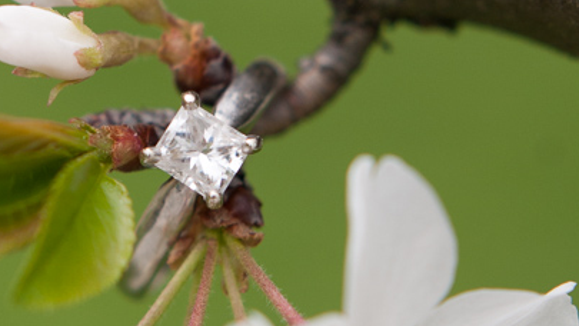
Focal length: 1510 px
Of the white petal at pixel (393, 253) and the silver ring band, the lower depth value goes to the white petal.
